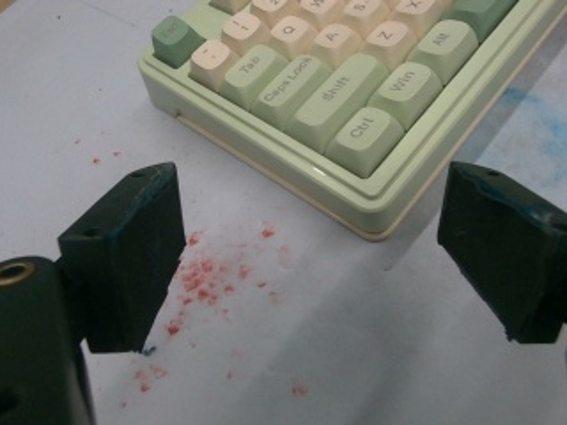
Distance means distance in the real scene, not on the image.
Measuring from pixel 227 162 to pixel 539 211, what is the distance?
12.8 centimetres

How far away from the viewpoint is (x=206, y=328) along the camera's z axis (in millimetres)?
141

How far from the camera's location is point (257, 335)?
13.4 cm

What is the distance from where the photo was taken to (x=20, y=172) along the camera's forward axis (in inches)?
8.49

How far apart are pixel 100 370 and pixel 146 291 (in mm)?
81

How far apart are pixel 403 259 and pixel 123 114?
17.0 cm

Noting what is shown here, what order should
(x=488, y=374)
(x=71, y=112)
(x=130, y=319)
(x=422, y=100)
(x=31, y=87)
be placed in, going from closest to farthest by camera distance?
1. (x=130, y=319)
2. (x=488, y=374)
3. (x=422, y=100)
4. (x=71, y=112)
5. (x=31, y=87)

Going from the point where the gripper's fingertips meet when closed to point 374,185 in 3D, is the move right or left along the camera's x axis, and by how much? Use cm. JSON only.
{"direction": "right", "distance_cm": 2.2}

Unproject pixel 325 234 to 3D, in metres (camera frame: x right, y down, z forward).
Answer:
(0.016, 0.008, 0.145)

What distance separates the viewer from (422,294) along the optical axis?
125 millimetres

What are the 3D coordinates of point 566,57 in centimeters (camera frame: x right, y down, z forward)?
(11.3, -6.2, 15.0)

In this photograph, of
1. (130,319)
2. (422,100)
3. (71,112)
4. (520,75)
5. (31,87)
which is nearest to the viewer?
(130,319)

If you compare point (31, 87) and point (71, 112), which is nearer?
point (71, 112)

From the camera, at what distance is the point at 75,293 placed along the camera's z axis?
2.88 inches

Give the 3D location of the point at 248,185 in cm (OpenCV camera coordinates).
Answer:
(-1.5, -1.2, 16.6)

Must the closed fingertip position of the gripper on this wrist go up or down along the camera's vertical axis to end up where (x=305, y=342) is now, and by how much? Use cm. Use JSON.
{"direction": "down", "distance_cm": 4.8}

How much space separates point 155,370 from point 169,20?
0.482 ft

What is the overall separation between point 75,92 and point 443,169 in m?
0.219

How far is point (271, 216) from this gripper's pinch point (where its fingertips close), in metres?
0.050

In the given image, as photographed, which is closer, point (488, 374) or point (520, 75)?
point (488, 374)

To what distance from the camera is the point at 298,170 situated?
13.6 cm

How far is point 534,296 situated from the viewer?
7.5 centimetres

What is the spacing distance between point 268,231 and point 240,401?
6.1 cm

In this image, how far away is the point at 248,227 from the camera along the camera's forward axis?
0.512ft

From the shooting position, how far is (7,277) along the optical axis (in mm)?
72

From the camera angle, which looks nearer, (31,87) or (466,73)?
(466,73)

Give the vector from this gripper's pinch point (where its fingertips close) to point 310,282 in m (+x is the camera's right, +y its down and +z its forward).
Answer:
(0.003, 0.030, 0.030)
